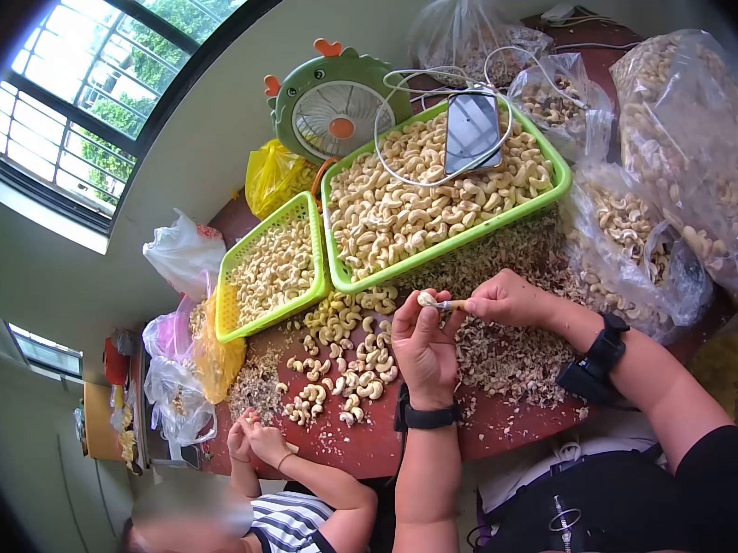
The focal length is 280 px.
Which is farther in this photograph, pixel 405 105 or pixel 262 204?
pixel 262 204

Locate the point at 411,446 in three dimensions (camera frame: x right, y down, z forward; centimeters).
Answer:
(4.8, 20.3, 29.4)

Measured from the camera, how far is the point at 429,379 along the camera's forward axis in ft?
0.955

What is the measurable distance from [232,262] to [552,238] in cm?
67.1

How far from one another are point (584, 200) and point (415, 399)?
319 millimetres

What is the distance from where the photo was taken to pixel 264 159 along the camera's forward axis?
0.608 metres

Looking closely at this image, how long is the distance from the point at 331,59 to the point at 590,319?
505 mm

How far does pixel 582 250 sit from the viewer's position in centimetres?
26.6

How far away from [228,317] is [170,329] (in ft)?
1.215

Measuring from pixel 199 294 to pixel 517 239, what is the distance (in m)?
0.838

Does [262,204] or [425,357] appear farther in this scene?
[262,204]

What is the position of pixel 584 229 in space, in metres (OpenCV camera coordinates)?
(0.244, -0.057, 0.251)

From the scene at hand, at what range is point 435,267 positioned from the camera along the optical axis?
411mm

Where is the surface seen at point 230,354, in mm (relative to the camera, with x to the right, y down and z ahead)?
(-323, 176, 584)

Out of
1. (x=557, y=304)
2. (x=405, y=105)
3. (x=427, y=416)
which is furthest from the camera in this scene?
(x=405, y=105)

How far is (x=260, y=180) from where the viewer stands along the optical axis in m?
0.618

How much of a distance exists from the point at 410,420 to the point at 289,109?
522 millimetres

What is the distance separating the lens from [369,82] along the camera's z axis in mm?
367

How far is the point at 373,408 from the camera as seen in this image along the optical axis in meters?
0.399

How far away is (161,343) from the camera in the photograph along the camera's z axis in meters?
0.778

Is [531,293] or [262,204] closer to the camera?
[531,293]

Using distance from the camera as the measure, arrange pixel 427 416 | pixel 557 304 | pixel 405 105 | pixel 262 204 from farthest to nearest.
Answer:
pixel 262 204
pixel 405 105
pixel 427 416
pixel 557 304

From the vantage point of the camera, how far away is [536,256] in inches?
12.24
